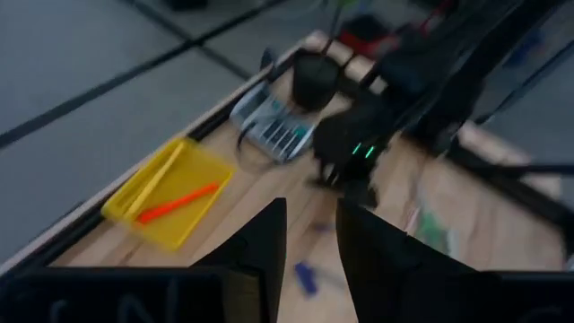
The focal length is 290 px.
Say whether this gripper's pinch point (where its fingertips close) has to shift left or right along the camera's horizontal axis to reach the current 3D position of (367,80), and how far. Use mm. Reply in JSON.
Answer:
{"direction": "right", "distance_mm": 95}

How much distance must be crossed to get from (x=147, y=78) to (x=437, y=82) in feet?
5.784

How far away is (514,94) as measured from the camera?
2086mm

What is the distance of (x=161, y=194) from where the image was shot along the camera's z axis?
452 millimetres

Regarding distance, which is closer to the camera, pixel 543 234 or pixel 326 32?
pixel 543 234

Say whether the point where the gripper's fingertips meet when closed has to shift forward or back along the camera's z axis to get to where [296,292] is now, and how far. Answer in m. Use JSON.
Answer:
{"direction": "forward", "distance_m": 0.316}

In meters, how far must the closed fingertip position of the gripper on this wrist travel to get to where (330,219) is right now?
0.414

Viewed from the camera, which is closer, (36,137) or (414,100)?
(414,100)

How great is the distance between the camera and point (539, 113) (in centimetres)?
256.1

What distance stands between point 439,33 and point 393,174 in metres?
0.326

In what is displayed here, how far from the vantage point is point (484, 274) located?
3.8 centimetres

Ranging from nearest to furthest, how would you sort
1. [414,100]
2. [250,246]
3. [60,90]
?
[250,246]
[414,100]
[60,90]

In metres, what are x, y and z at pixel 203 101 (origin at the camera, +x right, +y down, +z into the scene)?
(-0.507, -0.370, 1.720)

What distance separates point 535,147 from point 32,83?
336.4cm

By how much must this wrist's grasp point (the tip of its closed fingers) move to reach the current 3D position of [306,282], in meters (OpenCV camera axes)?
(0.016, 0.157, 0.322)

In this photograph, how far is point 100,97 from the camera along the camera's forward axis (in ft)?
5.093

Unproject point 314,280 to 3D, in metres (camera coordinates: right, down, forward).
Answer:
(0.039, 0.175, 0.437)

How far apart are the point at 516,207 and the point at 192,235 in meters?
0.690

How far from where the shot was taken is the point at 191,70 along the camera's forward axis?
1853mm

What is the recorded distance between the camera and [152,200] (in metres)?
0.443

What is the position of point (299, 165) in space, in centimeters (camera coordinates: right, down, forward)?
(2.0, 0.3, 56.0)

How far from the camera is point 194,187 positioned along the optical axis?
47.5 centimetres

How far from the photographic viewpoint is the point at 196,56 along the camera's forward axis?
1.941m

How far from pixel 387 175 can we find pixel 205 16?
85.80 inches

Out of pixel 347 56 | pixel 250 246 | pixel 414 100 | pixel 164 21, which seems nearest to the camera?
pixel 250 246

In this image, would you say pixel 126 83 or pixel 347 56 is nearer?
pixel 347 56

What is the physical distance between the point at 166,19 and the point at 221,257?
2459 millimetres
